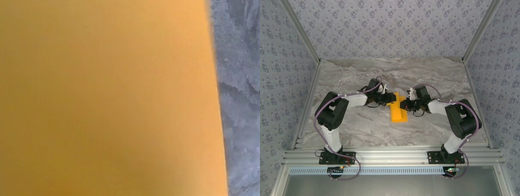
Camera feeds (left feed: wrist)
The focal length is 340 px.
distance from the spot at pixel x=227, y=110 to the sheet at x=86, y=116? (in mm) Format: JSON
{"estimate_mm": 142}
How far is the sheet at x=86, y=116 from me, looking through this camera? (in mm) Format: JSON
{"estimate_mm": 88}
Length of the straight line joining the spot at pixel x=78, y=135 and the spot at pixel x=81, y=74? (in mm) Format: JSON
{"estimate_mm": 15}
What's the depth to the spot at pixel x=22, y=77? (in mm) Format: JSON
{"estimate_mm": 83}
Which of the spot at pixel x=81, y=74 and the spot at pixel x=227, y=110 is the camera farther from? Format: JSON
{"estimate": "spot at pixel x=227, y=110"}
